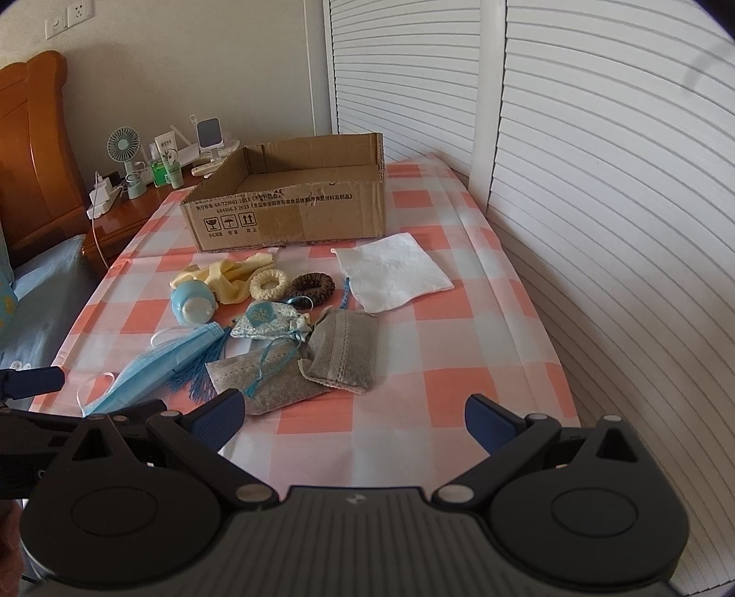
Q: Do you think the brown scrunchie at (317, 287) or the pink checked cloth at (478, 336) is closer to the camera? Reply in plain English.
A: Looking at the brown scrunchie at (317, 287) and the pink checked cloth at (478, 336), what sits nearer the lens is the pink checked cloth.
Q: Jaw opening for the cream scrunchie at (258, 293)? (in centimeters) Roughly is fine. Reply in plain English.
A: The cream scrunchie at (258, 293) measures 4 cm across.
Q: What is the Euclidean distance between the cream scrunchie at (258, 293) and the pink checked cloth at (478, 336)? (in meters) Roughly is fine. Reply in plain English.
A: A string stretched from the cream scrunchie at (258, 293) to the pink checked cloth at (478, 336) would measure 0.22 m.
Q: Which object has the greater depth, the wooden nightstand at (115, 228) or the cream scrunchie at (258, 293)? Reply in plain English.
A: Given the wooden nightstand at (115, 228) and the cream scrunchie at (258, 293), the farther one from the lens is the wooden nightstand.
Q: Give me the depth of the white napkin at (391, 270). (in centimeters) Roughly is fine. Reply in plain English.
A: From the lens, the white napkin at (391, 270) is about 37 cm away.
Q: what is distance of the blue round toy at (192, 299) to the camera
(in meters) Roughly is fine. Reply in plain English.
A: Seen from the camera, the blue round toy at (192, 299) lies at a depth of 0.30 m.
